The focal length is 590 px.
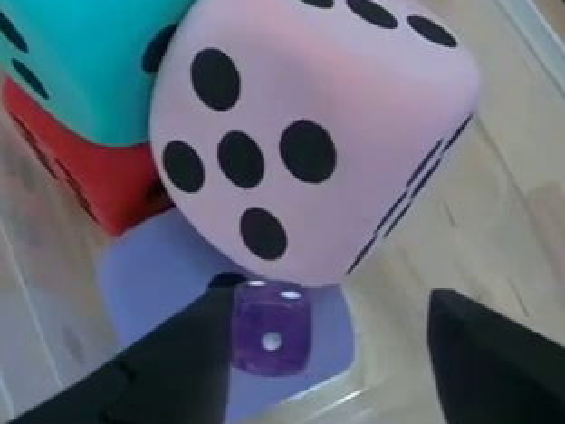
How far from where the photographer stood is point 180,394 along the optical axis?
0.070 m

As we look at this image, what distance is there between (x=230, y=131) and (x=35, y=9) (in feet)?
0.194

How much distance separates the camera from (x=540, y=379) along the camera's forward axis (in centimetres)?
7.0

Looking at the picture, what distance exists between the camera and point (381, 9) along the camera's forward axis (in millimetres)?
176

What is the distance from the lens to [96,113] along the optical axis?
0.180 m

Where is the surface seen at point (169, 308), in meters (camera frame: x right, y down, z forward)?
(-0.039, 0.034, 0.205)

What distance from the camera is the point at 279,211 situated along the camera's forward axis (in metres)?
0.166

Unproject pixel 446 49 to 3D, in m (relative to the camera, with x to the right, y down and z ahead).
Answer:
(0.048, -0.047, 0.172)

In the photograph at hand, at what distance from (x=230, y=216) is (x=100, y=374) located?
10.8 cm

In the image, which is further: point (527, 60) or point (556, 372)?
point (527, 60)

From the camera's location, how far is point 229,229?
0.180 meters

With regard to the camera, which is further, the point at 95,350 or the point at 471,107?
the point at 95,350

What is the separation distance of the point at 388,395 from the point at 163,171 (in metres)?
0.166

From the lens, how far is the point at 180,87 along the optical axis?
0.166 metres

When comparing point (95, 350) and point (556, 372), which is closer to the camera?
point (556, 372)

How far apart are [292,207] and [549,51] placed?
278 millimetres

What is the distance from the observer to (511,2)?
0.375 m
